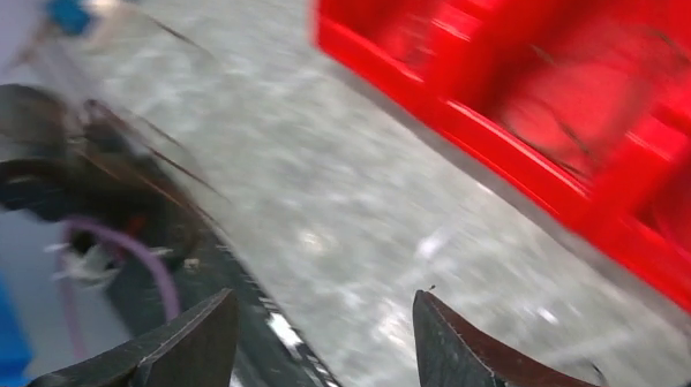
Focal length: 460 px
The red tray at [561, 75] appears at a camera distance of 29.7cm.
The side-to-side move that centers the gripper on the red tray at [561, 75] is 14.9cm right.
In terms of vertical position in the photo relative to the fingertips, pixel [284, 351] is further down.
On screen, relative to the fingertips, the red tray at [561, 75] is higher.
